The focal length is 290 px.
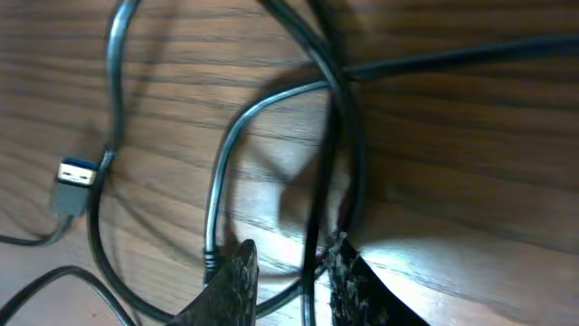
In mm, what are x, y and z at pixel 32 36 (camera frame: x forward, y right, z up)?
(125, -110, 54)

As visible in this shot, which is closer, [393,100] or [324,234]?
[393,100]

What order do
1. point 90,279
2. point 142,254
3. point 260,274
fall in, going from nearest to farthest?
point 260,274
point 142,254
point 90,279

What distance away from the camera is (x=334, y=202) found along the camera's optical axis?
0.097 meters

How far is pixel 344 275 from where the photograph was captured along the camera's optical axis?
0.256ft

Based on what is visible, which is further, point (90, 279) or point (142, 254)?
point (90, 279)

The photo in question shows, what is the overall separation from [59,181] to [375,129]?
144 millimetres

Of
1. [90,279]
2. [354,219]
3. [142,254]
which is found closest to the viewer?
[354,219]

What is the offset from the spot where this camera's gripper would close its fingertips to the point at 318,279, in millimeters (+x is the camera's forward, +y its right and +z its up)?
(15, 12, -9)

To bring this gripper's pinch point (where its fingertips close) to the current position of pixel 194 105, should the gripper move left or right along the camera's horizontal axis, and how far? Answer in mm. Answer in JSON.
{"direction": "left", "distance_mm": 33}

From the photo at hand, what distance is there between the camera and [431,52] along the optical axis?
73 millimetres

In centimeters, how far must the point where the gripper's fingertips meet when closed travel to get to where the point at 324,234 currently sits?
1.8

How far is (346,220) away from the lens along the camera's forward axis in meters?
0.097

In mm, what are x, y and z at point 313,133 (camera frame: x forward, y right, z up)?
(92, 8, 9)

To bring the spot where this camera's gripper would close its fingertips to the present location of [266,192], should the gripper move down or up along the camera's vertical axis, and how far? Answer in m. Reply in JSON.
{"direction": "up", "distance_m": 0.024}

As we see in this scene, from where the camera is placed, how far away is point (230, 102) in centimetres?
9.9

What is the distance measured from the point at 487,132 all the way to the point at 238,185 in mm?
79

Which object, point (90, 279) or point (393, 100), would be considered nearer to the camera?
point (393, 100)

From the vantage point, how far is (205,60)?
98mm

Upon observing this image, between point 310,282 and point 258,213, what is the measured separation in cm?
3.2

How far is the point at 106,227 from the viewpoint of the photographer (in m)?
0.151

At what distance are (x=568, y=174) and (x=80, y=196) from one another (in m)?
0.182

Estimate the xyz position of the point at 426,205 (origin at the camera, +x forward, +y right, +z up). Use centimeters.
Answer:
(8.6, 4.1, -1.3)

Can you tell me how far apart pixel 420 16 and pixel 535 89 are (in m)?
0.032

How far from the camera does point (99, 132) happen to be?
0.129 meters

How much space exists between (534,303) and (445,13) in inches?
3.32

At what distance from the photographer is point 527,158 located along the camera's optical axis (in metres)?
0.073
